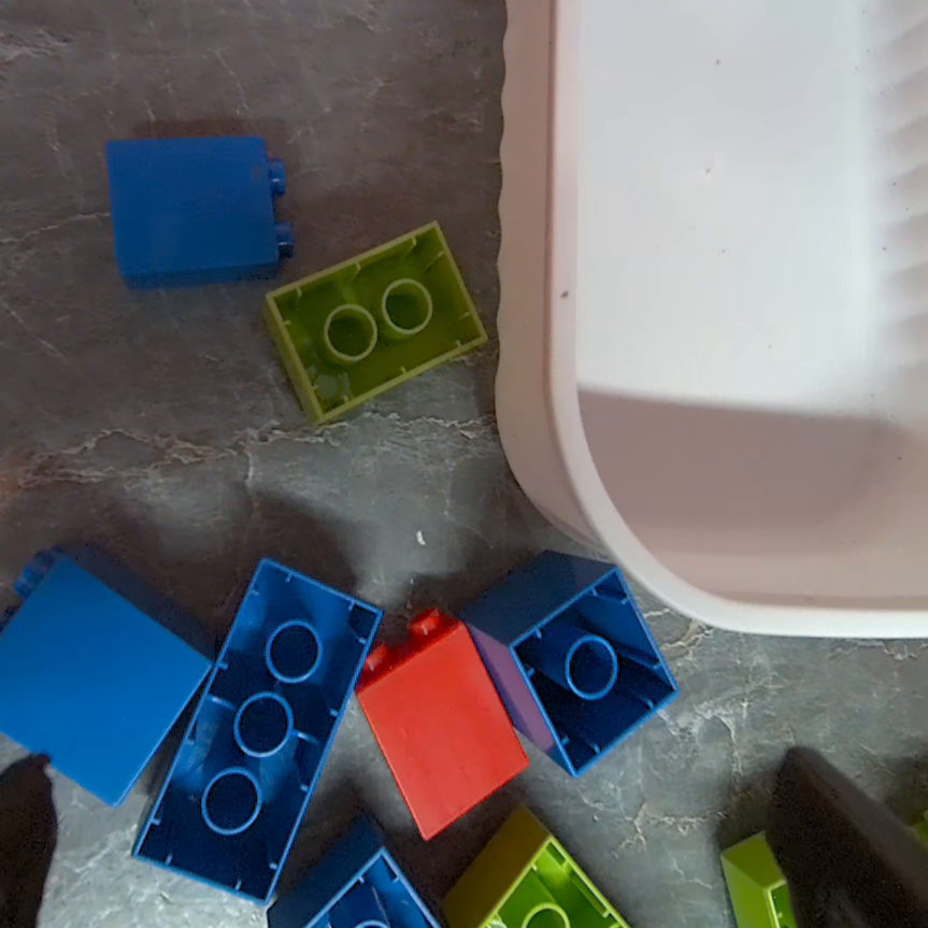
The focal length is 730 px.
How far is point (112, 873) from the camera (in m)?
0.174
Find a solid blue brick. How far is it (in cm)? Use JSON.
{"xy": [253, 750], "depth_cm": 16.5}
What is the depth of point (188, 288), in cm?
19.3
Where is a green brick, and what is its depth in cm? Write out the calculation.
Position in the image: (374, 319)
Edges: (346, 261), (399, 382)
Apparent size = √((399 − 346)² + (382 − 261)²) = 132 px
Real size ≈ 3.2 cm
Depth = focal length × real size ÷ apparent size = 730 × 3.2 ÷ 132 = 17.7 cm
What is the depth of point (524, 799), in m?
0.201
